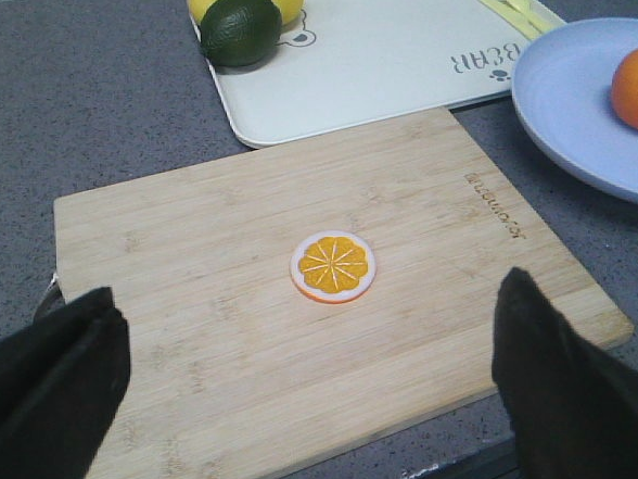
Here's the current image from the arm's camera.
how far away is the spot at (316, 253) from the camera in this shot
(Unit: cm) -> ~35.8 cm
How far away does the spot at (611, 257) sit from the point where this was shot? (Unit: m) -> ~0.378 m
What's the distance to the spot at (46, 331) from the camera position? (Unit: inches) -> ~3.2 in
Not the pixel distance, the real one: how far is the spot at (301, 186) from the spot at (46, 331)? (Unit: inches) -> ~13.0 in
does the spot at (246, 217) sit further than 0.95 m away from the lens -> No
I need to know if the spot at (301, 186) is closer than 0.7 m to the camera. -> Yes
